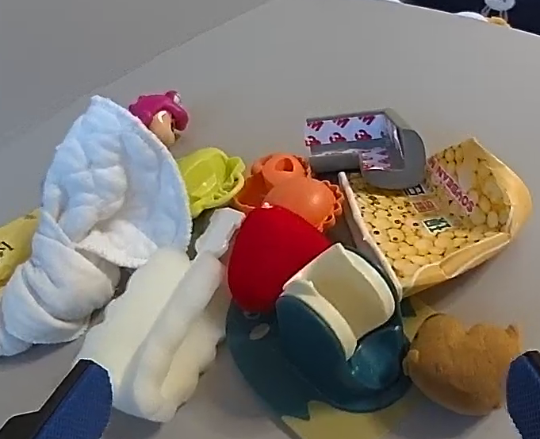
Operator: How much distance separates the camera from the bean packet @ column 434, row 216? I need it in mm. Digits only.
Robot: 224
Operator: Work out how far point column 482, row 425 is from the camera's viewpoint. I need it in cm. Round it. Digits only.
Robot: 16
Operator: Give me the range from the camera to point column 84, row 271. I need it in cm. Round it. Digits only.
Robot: 23
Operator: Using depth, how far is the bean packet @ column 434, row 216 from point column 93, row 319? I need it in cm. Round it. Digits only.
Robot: 18
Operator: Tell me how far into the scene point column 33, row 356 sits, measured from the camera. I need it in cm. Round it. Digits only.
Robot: 23
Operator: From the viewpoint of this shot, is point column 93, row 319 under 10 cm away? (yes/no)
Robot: No.
